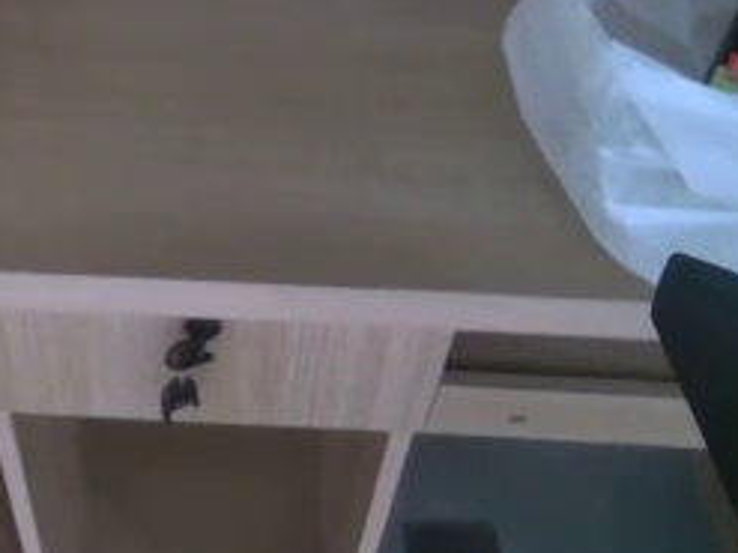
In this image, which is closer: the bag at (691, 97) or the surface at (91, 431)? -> The bag at (691, 97), by the look of it.
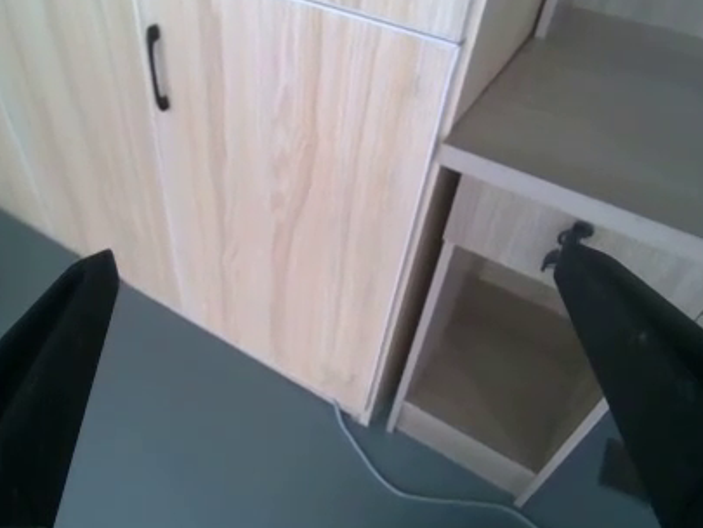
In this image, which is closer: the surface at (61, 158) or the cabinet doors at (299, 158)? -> The cabinet doors at (299, 158), by the look of it.
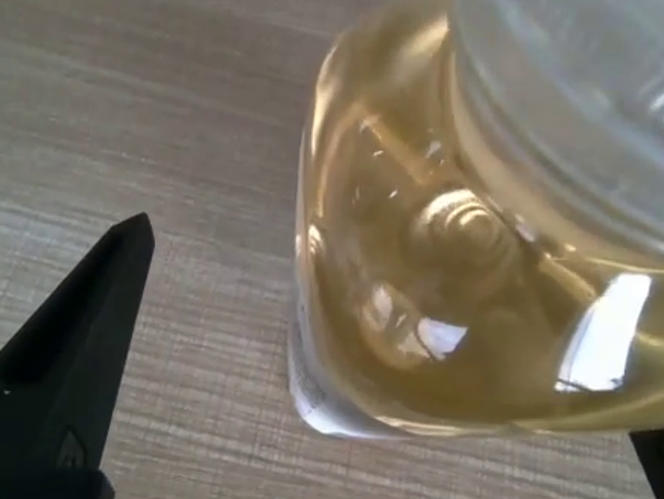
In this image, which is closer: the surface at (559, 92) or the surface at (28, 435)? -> The surface at (28, 435), by the look of it.
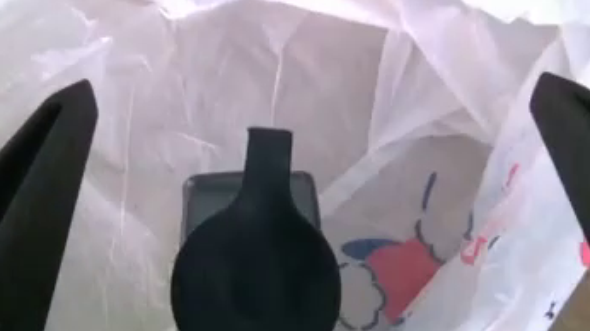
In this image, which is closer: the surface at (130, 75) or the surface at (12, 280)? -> The surface at (12, 280), by the look of it.
